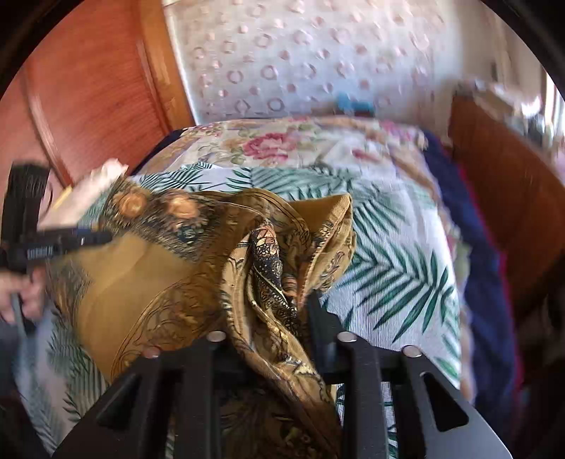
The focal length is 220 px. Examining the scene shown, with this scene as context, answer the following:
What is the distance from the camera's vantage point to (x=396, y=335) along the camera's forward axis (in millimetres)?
130

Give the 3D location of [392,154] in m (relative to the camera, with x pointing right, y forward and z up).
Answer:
(0.463, 0.776, 0.364)

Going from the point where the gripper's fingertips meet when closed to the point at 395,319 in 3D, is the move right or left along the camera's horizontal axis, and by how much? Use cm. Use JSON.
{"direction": "right", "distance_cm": 8.3}

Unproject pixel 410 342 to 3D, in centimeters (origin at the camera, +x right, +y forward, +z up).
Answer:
(9.2, 12.4, -7.2)

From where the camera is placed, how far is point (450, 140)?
50.78 inches

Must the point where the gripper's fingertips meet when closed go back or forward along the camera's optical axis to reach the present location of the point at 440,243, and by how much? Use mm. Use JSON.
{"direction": "forward", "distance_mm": 46}

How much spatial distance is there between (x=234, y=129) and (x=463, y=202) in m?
1.17

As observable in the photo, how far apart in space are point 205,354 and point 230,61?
2115 mm

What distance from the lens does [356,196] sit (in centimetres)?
22.9

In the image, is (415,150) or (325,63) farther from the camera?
(325,63)

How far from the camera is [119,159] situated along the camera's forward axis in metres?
0.80

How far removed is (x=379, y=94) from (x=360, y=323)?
6.076 feet

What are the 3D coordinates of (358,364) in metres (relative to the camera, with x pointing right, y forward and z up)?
(0.026, 0.063, -0.041)

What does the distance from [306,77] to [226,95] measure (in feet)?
2.49

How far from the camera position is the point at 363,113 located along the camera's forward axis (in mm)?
1357

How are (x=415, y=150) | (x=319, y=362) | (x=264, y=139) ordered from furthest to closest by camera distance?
1. (x=264, y=139)
2. (x=415, y=150)
3. (x=319, y=362)

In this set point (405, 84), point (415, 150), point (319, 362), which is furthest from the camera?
point (405, 84)

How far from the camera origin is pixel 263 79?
1.49m

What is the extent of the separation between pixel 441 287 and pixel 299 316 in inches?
5.39

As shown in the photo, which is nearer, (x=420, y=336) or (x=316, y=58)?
(x=420, y=336)

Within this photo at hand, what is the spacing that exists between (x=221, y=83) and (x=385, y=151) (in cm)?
164.9

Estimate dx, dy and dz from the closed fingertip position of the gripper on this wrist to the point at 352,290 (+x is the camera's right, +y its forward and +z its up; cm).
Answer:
(5.3, 2.9, -0.1)

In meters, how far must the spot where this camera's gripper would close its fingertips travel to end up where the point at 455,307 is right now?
0.14

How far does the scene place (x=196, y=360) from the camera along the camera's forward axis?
6.4 centimetres

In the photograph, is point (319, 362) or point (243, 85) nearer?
point (319, 362)

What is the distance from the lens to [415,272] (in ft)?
0.52

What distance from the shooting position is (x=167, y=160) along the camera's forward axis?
2.967ft
